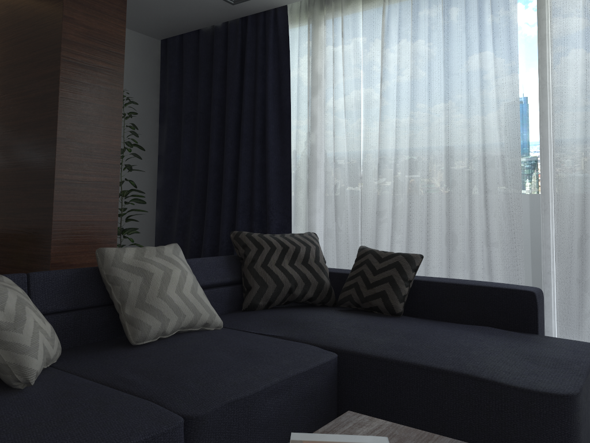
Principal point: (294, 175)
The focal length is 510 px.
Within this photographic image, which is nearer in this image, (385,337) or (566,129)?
(385,337)

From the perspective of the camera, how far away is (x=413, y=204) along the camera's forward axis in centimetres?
350

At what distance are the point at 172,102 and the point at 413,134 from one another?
2471 millimetres

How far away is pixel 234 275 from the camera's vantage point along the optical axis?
2.91 meters

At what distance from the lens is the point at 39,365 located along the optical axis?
61.7 inches

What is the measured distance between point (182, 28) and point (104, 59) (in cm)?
151

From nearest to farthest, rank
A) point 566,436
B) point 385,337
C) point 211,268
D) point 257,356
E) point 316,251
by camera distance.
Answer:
point 566,436 → point 257,356 → point 385,337 → point 211,268 → point 316,251

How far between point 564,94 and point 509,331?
147cm

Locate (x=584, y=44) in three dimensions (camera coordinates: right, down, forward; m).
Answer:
(1.64, -0.74, 2.89)

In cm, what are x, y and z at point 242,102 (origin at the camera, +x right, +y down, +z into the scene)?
(-45, -63, 436)

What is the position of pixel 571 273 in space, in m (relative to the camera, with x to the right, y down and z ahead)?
(1.58, 0.55, 2.91)

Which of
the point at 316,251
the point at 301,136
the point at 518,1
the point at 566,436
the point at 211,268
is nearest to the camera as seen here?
the point at 566,436

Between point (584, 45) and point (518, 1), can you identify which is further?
point (518, 1)

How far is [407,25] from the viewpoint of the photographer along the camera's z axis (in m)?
3.68

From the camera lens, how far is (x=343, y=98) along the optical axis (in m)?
3.94

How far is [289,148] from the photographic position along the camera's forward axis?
4099 mm

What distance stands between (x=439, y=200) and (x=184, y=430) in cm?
248

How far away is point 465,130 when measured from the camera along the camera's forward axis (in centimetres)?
336

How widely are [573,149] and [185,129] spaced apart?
3216 millimetres

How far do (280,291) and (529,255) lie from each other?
159 centimetres

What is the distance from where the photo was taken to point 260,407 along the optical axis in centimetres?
163

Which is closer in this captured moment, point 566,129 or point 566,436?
point 566,436

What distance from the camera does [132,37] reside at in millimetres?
4800
